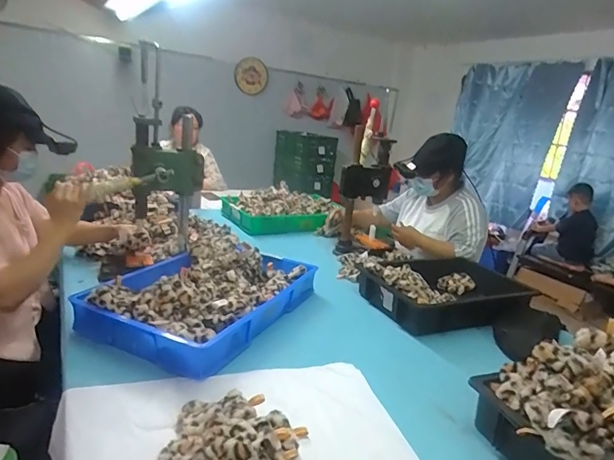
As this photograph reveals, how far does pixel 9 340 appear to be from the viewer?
1.116 meters

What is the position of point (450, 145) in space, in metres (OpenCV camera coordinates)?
(0.584, -0.343, 1.717)

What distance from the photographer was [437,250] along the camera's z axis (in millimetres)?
1653

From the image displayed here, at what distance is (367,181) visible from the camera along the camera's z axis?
1.612m

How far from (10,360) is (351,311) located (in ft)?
2.981

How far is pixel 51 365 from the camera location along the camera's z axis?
1.121 meters

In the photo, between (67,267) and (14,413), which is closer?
(14,413)

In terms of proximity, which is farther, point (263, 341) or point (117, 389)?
point (263, 341)

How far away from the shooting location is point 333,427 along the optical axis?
727 millimetres

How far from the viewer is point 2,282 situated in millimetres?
951

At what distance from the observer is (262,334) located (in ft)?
3.244

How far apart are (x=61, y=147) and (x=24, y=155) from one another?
0.313 feet

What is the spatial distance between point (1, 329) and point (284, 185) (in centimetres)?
132.3

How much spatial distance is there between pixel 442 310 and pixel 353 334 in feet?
0.773

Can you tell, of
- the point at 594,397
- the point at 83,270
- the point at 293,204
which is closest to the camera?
the point at 594,397

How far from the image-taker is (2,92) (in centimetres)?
107.0

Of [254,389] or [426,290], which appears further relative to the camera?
[426,290]

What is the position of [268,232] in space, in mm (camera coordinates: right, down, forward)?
(-171, 13, 1847)

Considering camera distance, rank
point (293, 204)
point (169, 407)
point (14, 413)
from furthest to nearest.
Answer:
1. point (293, 204)
2. point (14, 413)
3. point (169, 407)

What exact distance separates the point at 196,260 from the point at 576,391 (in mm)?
944

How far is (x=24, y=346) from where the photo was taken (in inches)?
44.15

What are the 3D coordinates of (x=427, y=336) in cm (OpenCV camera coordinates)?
(30.6, 26.9, 106.7)

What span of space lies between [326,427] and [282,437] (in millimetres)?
112
